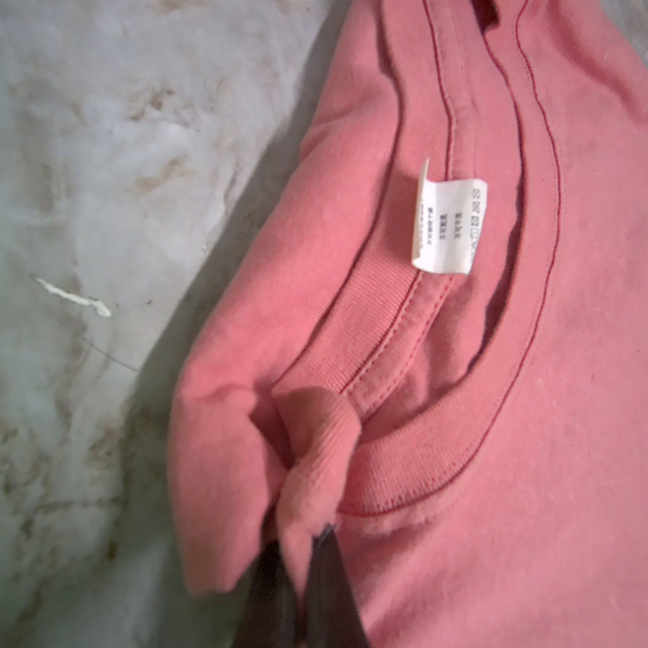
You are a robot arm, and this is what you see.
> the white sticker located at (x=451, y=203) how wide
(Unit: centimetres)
Just about 2.0cm.
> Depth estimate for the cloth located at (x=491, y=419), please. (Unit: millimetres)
It's about 112mm away.
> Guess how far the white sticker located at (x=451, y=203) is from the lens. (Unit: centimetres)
Somewhere near 11.1cm.
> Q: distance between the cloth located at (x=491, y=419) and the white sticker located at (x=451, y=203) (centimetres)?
It's about 6.3cm.
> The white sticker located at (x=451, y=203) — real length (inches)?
Estimated 1.1in.
